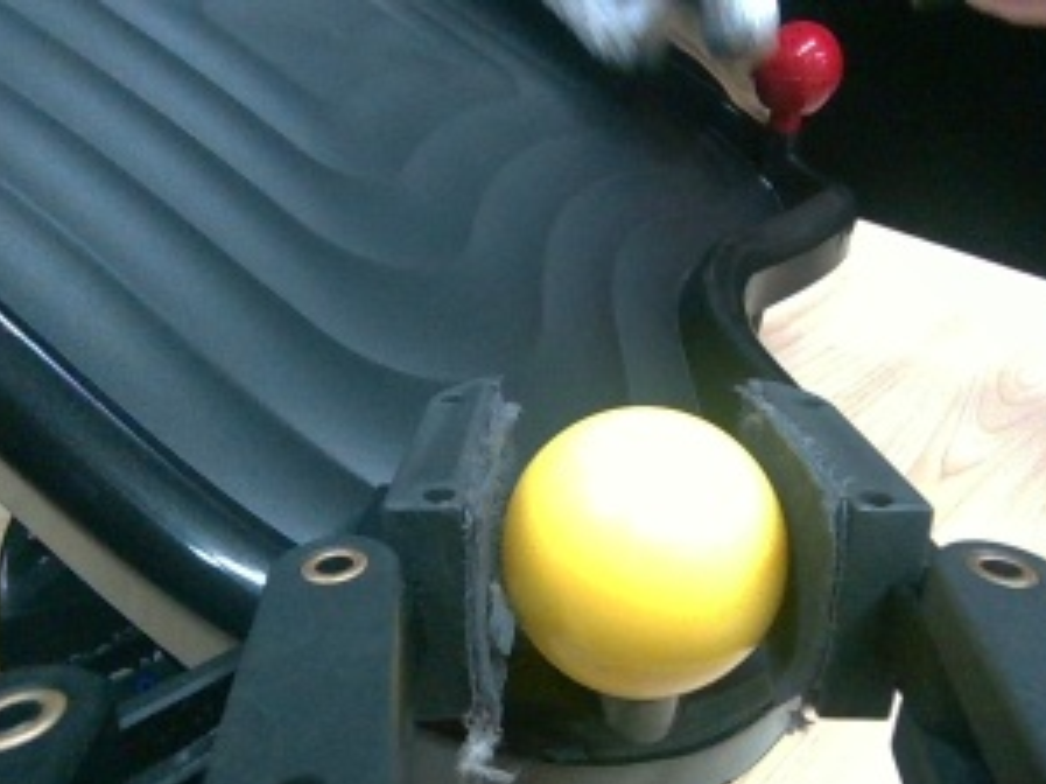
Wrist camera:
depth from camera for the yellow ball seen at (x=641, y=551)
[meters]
Estimated at 0.080 meters.
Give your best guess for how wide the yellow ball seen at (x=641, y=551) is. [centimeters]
Looks like 3.1 centimeters.
